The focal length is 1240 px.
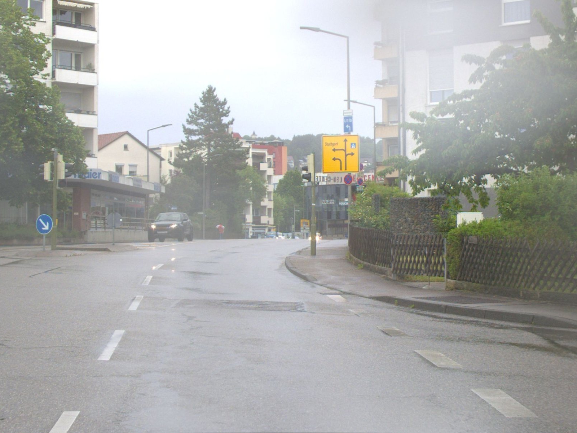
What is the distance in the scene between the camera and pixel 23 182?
6282 cm

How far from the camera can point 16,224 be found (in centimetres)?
6155

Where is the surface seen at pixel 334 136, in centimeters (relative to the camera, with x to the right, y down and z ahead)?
(180, -313, 4881)

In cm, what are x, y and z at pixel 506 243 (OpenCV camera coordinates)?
(364, 45, 2063)

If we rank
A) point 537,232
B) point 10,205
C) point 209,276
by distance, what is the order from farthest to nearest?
point 10,205 → point 209,276 → point 537,232

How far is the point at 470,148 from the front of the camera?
2776 centimetres

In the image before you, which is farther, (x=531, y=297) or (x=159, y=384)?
(x=531, y=297)

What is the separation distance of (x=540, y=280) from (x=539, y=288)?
18 centimetres

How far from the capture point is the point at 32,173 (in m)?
62.3

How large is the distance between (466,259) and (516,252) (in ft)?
4.11

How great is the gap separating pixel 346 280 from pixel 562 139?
5.61m

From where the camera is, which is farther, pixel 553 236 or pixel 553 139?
pixel 553 139

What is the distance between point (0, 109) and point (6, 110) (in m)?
0.34

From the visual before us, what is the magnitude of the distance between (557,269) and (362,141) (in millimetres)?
29497

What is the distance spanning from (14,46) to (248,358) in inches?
2042

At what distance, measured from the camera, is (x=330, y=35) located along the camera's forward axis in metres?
48.4

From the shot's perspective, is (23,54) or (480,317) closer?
(480,317)

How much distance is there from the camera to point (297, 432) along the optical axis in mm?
8345

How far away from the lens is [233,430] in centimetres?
854

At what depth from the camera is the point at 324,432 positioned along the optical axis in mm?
8357

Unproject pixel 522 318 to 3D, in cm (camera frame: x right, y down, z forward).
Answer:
(328, 142, 1742)

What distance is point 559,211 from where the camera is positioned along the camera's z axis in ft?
73.0

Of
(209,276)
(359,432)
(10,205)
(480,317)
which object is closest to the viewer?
(359,432)
